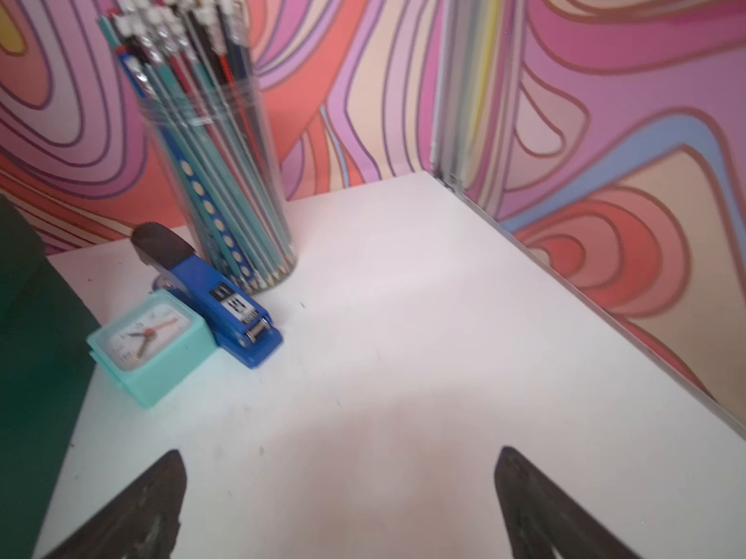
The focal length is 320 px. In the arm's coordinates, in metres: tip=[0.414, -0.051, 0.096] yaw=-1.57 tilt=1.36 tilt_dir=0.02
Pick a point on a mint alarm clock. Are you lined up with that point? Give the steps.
Mint alarm clock: pixel (156, 342)
Where the gripper would land if it went straight down: (359, 553)
Offset right in the picture ≈ -0.131 m
Offset up in the picture ≈ 0.099 m
Picture right, in the arm's axes = (cos(yaw), sin(yaw)) = (cos(-1.57), sin(-1.57)) = (0.001, -1.000)
Picture up, in the arm's axes = (-sin(yaw), cos(yaw)) = (1.000, 0.001)
Move = offset right × picture right + offset up × picture up = -0.131 × (0.001, -1.000) + 0.099 × (1.000, 0.001) = (0.099, 0.131) m
New position = tip + move = (0.414, -0.051) + (0.099, 0.131) = (0.513, 0.080) m
Length of the move = √(0.099² + 0.131²) = 0.164 m
Lined up (within 0.02 m)? 0.164 ≥ 0.02, so no
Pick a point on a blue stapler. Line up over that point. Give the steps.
Blue stapler: pixel (239, 321)
Where the gripper would land if it went straight down: (359, 553)
Offset right in the picture ≈ -0.075 m
Offset up in the picture ≈ 0.108 m
Picture right, in the arm's axes = (cos(yaw), sin(yaw)) = (cos(-1.57), sin(-1.57)) = (0.001, -1.000)
Picture up, in the arm's axes = (-sin(yaw), cos(yaw)) = (1.000, 0.001)
Move = offset right × picture right + offset up × picture up = -0.075 × (0.001, -1.000) + 0.108 × (1.000, 0.001) = (0.108, 0.075) m
New position = tip + move = (0.414, -0.051) + (0.108, 0.075) = (0.522, 0.024) m
Length of the move = √(0.108² + 0.075²) = 0.131 m
Lined up before the move (within 0.02 m)? 0.131 ≥ 0.02, so no
